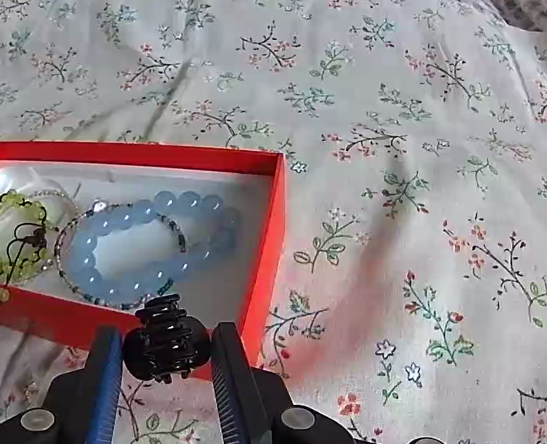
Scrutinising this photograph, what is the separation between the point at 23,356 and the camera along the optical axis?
0.194m

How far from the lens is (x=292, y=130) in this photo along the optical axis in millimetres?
295

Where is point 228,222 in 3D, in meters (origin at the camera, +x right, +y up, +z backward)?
(-0.020, 0.000, -0.192)

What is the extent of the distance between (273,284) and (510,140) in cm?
23.9

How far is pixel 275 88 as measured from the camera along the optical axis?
351mm

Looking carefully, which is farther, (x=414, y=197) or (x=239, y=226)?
(x=414, y=197)

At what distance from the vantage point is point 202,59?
0.380 m

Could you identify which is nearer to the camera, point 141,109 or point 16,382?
point 16,382

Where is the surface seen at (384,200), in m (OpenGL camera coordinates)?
(0.067, 0.012, -0.257)

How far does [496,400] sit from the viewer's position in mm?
182

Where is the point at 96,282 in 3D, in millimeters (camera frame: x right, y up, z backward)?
(-74, -26, -174)

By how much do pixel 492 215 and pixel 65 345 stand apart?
255mm

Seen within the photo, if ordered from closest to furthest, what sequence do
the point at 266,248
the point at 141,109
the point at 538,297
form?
1. the point at 266,248
2. the point at 538,297
3. the point at 141,109

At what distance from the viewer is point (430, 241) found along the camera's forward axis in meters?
0.235

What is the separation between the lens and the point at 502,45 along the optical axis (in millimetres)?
368

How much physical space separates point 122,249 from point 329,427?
0.460 feet

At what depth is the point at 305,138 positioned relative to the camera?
0.945 feet

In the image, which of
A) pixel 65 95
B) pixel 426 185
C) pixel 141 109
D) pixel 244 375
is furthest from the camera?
pixel 65 95

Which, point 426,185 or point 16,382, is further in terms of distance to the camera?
point 426,185

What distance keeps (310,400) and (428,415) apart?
2.27 inches

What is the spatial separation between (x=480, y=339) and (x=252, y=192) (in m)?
0.138

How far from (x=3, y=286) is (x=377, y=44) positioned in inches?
13.80

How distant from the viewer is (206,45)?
382 mm
